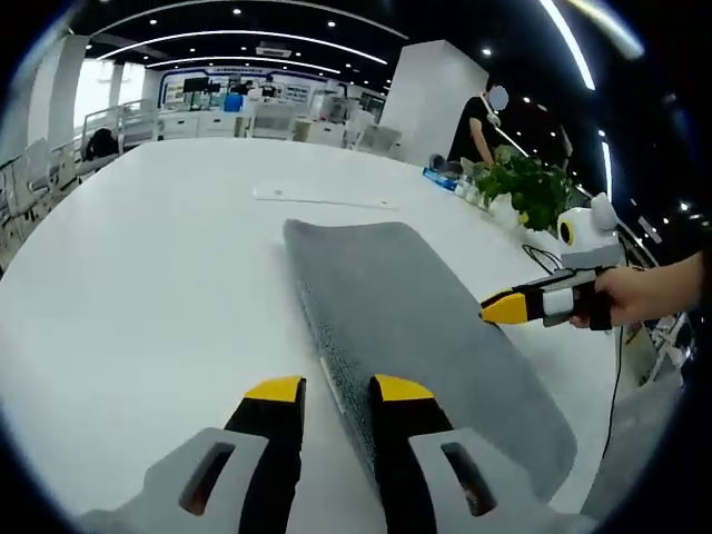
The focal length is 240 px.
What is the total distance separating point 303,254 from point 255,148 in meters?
0.58

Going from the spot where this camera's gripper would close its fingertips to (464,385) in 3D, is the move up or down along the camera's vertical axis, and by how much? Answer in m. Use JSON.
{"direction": "down", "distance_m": 0.029}

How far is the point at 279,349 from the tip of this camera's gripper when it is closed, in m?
0.05

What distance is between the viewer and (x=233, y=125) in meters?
1.86

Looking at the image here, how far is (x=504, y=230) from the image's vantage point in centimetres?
62.2

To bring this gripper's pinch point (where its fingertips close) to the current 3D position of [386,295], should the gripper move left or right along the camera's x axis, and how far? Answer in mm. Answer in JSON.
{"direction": "right", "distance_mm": 34}

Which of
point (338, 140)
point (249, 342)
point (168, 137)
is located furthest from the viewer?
point (338, 140)

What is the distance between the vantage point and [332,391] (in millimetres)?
137

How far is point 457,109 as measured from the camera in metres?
2.34

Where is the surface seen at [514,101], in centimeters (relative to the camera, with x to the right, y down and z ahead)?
(328.6, -332.6, 282.0)

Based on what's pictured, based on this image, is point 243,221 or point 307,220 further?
point 307,220

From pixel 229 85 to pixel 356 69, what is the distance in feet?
10.13

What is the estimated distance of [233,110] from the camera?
230.9cm

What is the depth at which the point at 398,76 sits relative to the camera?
2.86 meters

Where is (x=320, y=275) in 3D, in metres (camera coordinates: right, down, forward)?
(-0.021, 0.004, 0.184)

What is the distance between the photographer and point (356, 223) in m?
0.34

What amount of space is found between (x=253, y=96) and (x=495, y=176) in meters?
3.11

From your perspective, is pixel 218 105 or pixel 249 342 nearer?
pixel 249 342

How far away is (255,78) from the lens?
3907 millimetres

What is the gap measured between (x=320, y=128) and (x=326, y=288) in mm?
2609

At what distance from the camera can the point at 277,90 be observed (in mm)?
4325

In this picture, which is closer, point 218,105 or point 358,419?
point 358,419

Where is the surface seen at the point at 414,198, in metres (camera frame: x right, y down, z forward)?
(0.163, -0.176, 0.542)

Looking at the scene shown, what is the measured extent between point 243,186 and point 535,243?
97.1 centimetres

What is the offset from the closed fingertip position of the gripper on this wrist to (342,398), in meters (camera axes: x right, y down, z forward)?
(-0.001, 0.028, 0.005)

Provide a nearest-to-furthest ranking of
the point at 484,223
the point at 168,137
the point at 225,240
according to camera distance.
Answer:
the point at 225,240
the point at 484,223
the point at 168,137

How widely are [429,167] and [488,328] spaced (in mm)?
872
